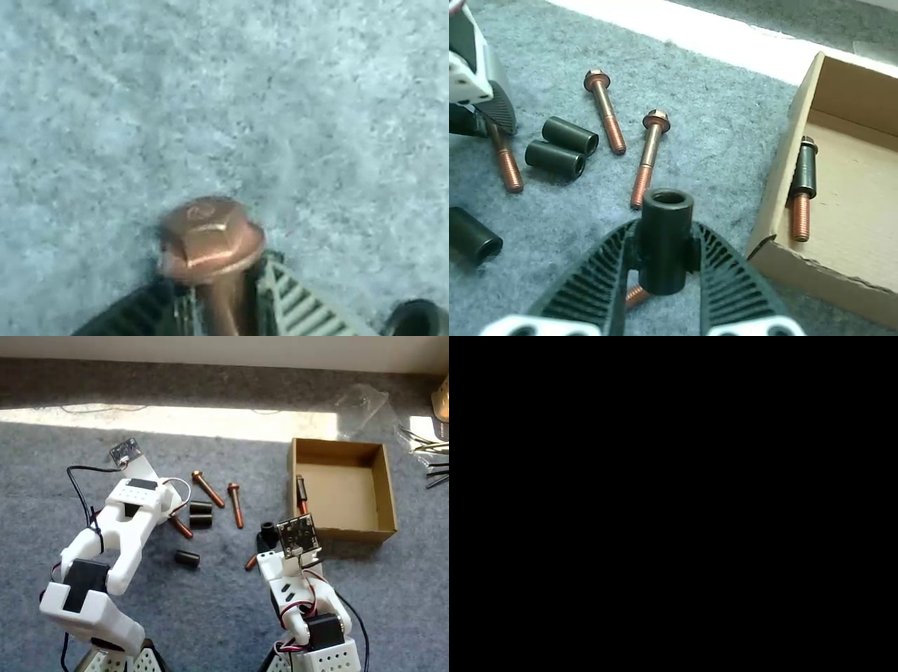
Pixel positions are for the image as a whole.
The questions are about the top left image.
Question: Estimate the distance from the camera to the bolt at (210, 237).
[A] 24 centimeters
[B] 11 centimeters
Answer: [B] 11 centimeters

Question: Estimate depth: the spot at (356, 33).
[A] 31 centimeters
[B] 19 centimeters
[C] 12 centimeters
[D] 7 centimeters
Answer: [C] 12 centimeters

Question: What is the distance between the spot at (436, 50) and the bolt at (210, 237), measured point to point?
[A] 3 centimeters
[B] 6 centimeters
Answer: [B] 6 centimeters

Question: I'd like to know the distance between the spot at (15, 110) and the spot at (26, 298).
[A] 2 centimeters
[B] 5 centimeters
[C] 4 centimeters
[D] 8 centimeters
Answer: [C] 4 centimeters

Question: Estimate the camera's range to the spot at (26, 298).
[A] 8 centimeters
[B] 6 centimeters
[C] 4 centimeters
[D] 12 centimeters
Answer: [D] 12 centimeters

